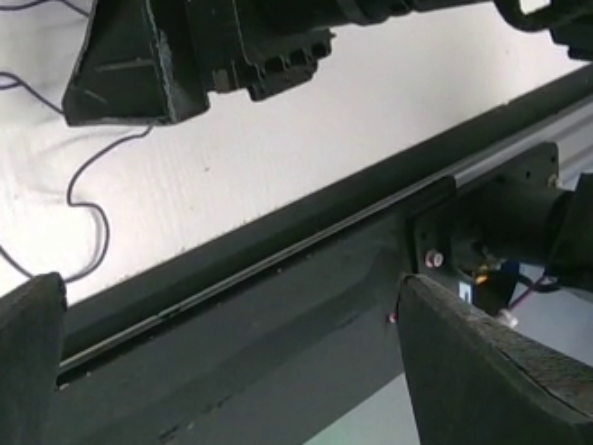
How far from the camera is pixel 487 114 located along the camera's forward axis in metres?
0.573

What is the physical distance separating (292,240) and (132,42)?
0.698 ft

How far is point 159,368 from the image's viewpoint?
15.51 inches

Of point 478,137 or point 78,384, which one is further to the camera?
point 478,137

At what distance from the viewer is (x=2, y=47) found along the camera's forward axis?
11.89 inches

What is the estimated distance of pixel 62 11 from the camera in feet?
1.041

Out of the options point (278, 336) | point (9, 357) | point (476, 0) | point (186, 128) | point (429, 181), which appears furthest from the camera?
point (429, 181)

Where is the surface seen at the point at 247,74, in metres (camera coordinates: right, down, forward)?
(-0.018, -0.054, 0.255)

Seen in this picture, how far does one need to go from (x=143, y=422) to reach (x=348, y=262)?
0.174 m

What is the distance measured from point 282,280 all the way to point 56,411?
0.518 feet

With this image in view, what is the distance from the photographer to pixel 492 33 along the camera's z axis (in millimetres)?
551

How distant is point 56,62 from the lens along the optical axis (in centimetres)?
32.0

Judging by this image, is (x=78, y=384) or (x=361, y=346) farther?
(x=361, y=346)

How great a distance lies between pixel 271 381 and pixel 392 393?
0.129 metres

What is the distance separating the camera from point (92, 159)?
343 millimetres

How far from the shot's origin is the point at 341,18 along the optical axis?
245 mm

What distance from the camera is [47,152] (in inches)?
12.85

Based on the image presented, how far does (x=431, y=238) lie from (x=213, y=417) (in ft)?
0.700

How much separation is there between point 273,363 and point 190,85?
0.242 metres

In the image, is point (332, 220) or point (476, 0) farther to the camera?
point (332, 220)

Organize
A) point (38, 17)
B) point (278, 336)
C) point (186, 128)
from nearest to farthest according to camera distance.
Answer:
point (38, 17)
point (186, 128)
point (278, 336)

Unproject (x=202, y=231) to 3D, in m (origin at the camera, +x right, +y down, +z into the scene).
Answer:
(-0.054, 0.005, 0.400)

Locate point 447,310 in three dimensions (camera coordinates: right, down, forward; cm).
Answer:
(2.5, 1.5, 12.1)
